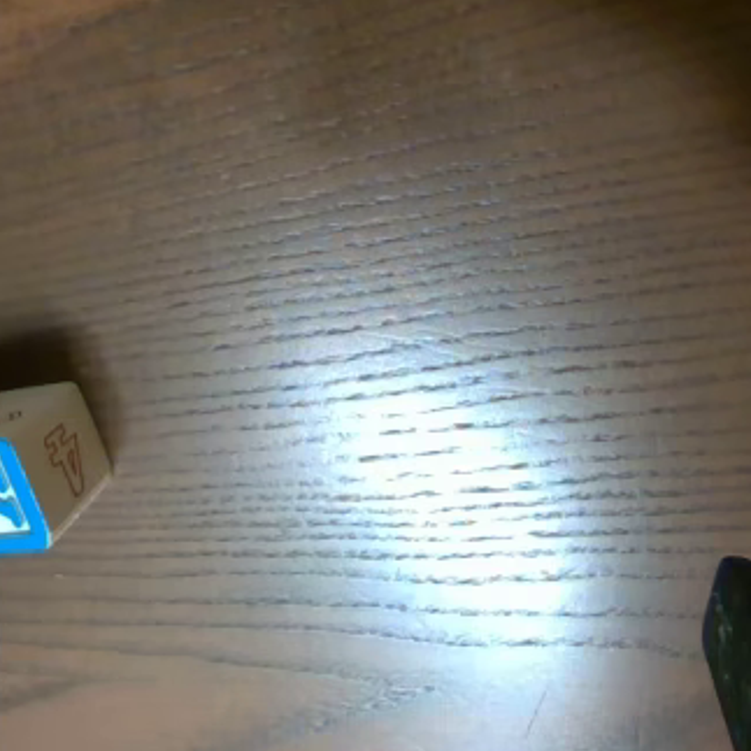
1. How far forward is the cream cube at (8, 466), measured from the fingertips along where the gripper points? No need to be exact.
Approximately 7 cm.
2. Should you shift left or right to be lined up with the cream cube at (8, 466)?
Left!
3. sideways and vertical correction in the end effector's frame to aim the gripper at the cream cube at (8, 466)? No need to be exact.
Left 7 cm; down 2 cm.
